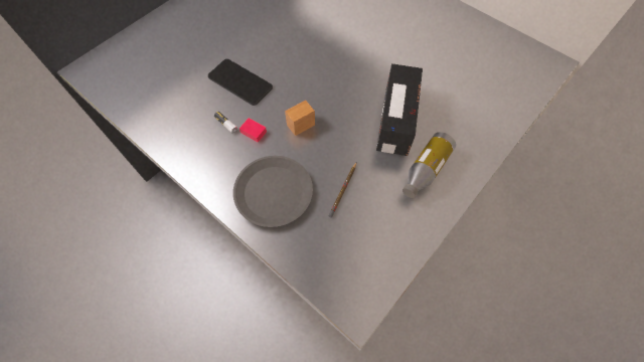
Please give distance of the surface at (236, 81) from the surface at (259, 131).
7 in
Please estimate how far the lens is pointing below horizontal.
63°
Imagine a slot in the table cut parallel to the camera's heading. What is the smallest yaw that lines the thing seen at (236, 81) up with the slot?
54°
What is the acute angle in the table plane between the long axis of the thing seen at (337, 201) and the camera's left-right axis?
65°
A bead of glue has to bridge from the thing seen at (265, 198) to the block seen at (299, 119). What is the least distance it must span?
3 in
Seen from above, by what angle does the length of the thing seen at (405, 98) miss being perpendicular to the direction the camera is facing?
79°
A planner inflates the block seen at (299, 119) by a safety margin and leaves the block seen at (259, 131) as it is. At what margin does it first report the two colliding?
2 in
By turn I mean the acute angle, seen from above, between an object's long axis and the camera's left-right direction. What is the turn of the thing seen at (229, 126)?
44°
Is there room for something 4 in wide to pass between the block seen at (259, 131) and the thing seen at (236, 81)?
no
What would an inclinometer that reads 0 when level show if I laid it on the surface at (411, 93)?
0°
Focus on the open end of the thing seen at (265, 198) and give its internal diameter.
6 in
